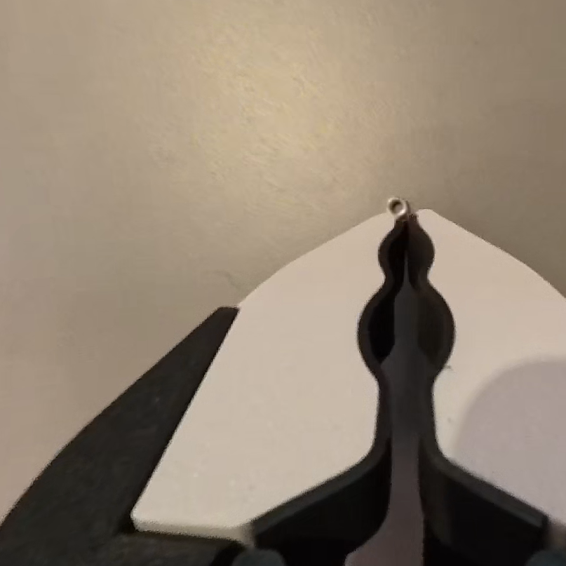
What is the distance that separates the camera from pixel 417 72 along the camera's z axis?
14.0cm

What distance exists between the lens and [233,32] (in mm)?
153

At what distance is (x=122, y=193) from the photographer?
16.2 centimetres

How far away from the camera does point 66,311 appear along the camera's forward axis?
0.166m

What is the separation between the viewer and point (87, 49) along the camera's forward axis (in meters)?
0.164

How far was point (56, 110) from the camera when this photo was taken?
166 mm

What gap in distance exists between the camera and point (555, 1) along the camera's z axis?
0.130 m
